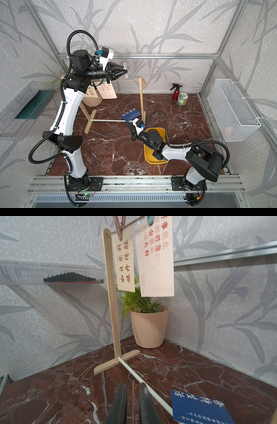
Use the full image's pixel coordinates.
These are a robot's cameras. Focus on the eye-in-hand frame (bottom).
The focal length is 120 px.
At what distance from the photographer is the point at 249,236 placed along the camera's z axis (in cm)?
39.8

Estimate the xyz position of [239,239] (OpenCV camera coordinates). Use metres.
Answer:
(0.339, -0.252, 0.415)

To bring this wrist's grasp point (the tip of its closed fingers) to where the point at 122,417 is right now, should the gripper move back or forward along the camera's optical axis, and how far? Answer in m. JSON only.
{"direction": "back", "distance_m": 0.033}

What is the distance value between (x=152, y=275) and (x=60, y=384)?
0.46 m

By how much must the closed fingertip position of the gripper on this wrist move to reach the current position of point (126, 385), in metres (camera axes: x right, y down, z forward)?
(-0.037, 0.157, 0.301)

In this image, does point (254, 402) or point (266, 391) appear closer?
point (254, 402)

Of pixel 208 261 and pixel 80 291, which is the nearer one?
pixel 208 261

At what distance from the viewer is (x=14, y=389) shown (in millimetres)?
379

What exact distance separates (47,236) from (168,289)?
54.2cm

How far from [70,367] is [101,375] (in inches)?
6.10

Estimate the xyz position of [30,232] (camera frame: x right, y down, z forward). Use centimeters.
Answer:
(-40.3, -30.4, 41.0)

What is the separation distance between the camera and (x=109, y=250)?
36.6 cm

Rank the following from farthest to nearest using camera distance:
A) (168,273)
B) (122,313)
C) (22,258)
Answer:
(122,313)
(22,258)
(168,273)

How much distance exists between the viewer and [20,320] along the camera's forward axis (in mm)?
440

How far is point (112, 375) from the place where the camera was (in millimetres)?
438

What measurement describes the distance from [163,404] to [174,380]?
0.12 metres

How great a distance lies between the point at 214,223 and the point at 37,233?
0.67 meters

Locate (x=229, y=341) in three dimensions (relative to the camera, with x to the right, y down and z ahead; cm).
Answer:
(37.0, 8.3, 49.6)

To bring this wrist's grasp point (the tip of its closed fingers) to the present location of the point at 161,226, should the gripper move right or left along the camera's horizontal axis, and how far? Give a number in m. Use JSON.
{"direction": "right", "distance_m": 0.045}

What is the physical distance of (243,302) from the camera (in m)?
0.44

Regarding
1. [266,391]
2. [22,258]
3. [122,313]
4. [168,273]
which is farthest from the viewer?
[122,313]

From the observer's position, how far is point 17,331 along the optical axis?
1.444 feet

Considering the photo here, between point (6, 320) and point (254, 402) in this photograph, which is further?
point (6, 320)

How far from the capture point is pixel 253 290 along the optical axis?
16.40 inches

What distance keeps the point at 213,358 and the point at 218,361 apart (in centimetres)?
1.9

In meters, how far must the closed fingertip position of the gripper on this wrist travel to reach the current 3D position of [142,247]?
0.25

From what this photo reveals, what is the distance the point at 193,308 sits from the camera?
1.901ft
